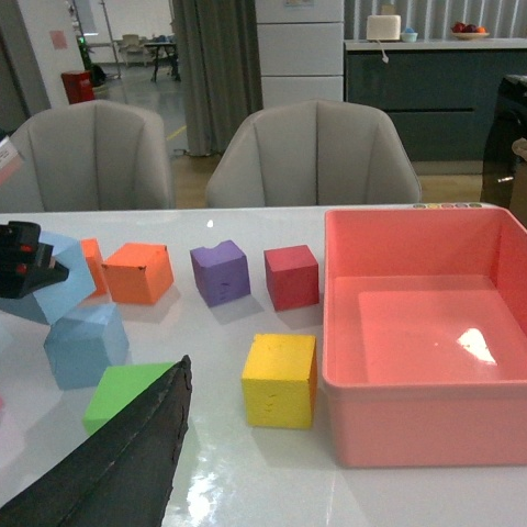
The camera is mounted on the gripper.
Input: To head to the purple block at (222,277), should the yellow cube at (278,379) move down or up in the image? Return JSON.
Output: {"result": "up"}
Input: Is the purple block at (222,277) wider than what fits between fingers that open to 15 centimeters? Return JSON.
Output: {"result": false}
Input: Which way along the image's horizontal axis does the yellow cube at (278,379) need to go to meet the pink bin at (451,317)? Reply with left or right. Return JSON.
Output: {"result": "right"}
